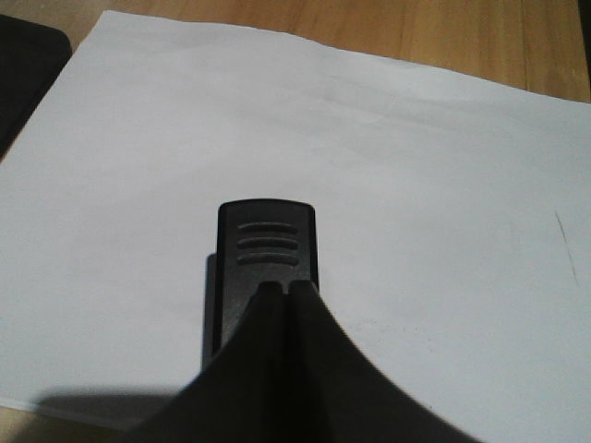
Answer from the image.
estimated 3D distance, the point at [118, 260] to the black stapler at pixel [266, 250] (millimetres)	97
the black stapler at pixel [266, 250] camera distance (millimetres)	139
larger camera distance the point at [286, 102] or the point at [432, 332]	point at [286, 102]
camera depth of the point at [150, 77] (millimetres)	262
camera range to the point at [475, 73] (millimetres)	271
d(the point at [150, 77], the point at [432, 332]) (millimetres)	201
